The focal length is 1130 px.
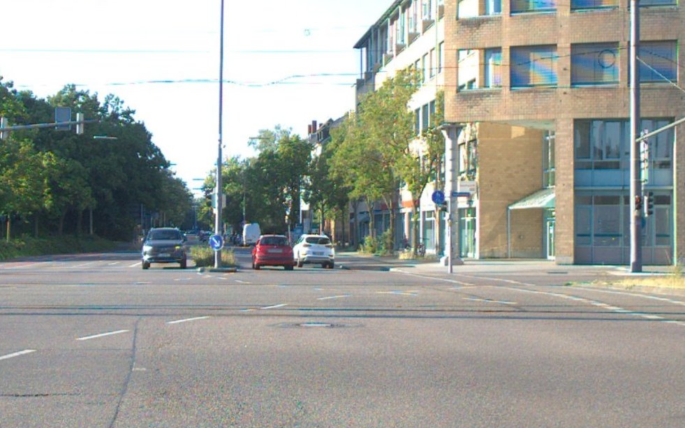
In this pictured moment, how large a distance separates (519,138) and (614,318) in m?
49.7

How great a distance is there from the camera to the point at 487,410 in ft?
29.8

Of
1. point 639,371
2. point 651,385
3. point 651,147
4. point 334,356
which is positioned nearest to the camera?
point 651,385

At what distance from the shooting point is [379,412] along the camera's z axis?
8.84m

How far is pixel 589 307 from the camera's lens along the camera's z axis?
2129 centimetres

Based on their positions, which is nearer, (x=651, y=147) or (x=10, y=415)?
(x=10, y=415)

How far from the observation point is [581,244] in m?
56.9

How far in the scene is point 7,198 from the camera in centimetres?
7525

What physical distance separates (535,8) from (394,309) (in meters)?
39.3

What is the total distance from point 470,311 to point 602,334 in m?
4.69

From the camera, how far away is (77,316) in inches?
713

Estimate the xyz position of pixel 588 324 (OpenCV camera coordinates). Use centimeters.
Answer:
(368, 158, 1748)

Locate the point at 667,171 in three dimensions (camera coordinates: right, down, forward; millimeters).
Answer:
(15639, -1982, 56389)

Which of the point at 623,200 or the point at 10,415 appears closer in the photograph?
the point at 10,415

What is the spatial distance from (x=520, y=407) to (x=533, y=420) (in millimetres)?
581

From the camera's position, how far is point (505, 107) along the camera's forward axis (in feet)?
187

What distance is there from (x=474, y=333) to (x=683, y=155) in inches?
1693

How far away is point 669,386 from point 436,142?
56.9 m

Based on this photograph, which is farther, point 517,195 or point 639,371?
point 517,195

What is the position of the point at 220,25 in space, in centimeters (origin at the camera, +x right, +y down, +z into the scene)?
(-496, -731, 4558)

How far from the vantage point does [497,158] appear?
6791cm

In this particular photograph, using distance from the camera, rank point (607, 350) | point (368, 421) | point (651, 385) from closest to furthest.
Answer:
point (368, 421), point (651, 385), point (607, 350)

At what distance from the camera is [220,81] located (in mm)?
45598
